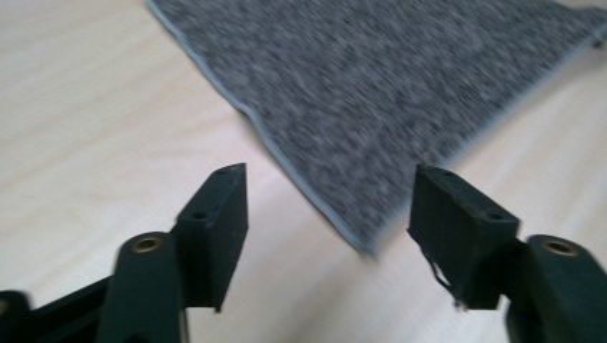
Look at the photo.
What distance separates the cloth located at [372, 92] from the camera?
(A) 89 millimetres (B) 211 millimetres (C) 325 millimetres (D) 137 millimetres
(B) 211 millimetres
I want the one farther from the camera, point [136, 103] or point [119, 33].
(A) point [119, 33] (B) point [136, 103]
(A) point [119, 33]
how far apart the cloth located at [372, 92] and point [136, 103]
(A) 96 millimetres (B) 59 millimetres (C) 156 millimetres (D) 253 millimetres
(C) 156 millimetres
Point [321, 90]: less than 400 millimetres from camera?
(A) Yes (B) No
(A) Yes
